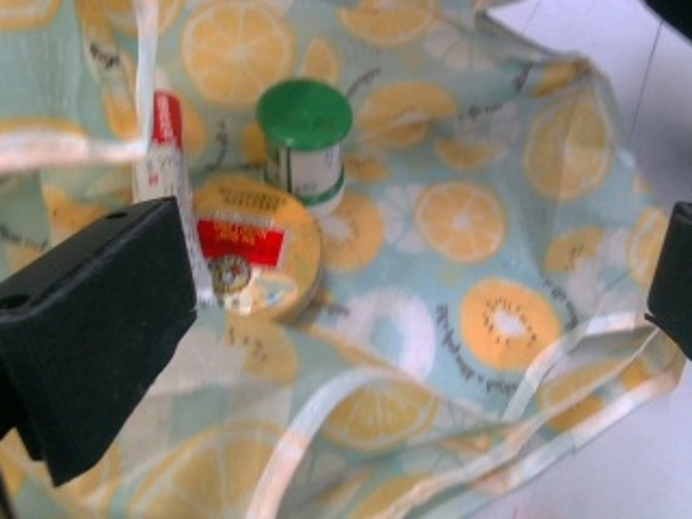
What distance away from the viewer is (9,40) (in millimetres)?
122

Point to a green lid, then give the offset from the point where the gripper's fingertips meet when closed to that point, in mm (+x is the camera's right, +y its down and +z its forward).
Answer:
[303, 139], offset (-31, -44, 85)

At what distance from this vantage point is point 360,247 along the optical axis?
228mm

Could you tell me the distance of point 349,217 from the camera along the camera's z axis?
0.772ft

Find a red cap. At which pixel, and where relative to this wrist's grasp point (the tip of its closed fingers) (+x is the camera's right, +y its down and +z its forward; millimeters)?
(169, 117), offset (-87, -54, 94)

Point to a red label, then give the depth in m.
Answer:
(258, 260), 0.197 m

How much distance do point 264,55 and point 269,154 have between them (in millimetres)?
58

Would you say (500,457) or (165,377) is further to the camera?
(500,457)

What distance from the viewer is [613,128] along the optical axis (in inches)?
8.16

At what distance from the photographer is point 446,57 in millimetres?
224

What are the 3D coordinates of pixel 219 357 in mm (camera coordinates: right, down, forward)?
(-36, 28, 139)

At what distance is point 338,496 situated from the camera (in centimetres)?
17.0

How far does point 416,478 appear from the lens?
17.2cm

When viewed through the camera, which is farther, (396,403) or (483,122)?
(483,122)

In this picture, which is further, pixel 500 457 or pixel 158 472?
pixel 500 457

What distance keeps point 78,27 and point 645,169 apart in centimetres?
29.3

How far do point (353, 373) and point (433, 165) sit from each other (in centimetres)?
14.8

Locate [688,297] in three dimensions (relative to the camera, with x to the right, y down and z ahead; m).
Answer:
(0.059, 0.006, 0.075)

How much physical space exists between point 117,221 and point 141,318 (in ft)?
0.055

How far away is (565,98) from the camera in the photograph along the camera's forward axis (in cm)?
21.5
